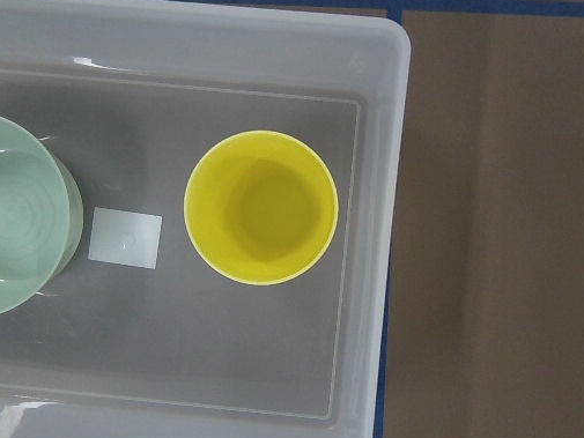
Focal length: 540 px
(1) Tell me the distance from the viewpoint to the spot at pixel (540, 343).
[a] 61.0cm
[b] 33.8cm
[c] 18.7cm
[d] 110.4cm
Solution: [b]
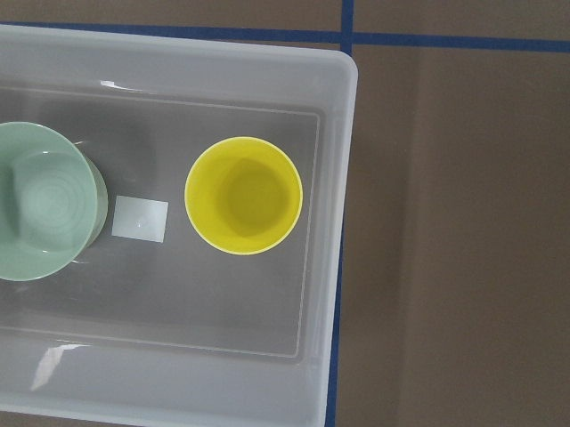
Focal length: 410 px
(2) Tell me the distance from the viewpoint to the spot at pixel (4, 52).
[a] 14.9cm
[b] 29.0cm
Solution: [b]
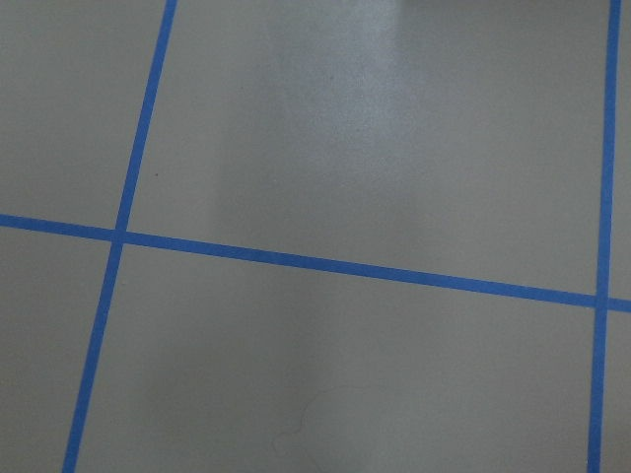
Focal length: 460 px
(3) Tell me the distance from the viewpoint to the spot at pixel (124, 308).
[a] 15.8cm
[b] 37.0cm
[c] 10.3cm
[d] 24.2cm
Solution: [b]
